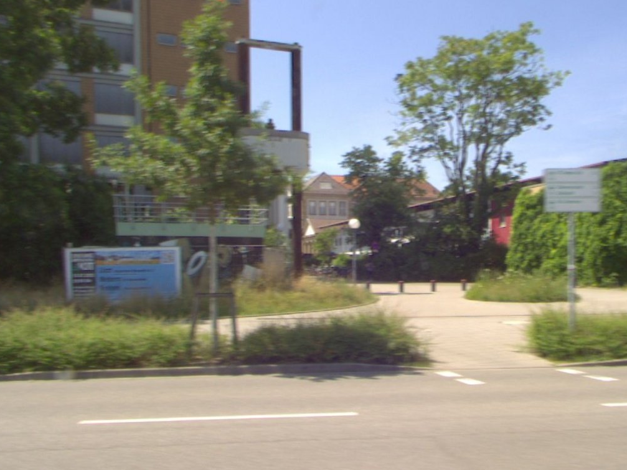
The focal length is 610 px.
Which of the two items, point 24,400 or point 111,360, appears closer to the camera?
point 24,400

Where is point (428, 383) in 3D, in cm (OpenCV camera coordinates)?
(169, 209, 872)

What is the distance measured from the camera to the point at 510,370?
9.91 meters

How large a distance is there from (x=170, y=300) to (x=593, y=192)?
39.6ft

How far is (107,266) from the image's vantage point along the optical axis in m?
19.6

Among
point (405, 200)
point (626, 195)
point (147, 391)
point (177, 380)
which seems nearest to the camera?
point (147, 391)

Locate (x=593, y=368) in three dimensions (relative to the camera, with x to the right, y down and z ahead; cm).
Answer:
(478, 218, 991)

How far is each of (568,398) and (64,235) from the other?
23643mm

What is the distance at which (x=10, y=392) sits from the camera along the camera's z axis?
8.74m

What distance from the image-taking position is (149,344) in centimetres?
1048

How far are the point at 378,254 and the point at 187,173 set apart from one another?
37172 mm

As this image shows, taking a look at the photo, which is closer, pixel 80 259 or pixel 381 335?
pixel 381 335

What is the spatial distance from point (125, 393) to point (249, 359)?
93.7 inches

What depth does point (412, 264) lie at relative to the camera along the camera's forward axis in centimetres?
4397

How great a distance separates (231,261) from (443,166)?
1042 inches

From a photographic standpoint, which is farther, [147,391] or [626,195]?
[626,195]

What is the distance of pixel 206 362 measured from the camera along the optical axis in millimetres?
10341

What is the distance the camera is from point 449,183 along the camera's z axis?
4342 centimetres

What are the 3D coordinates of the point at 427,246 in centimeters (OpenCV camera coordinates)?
(809, 77, 4281)

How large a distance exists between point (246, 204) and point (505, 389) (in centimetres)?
544

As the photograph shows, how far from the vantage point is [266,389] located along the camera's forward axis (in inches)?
336

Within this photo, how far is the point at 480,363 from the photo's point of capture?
33.8 feet

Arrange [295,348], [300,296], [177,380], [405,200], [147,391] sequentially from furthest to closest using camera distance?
1. [405,200]
2. [300,296]
3. [295,348]
4. [177,380]
5. [147,391]
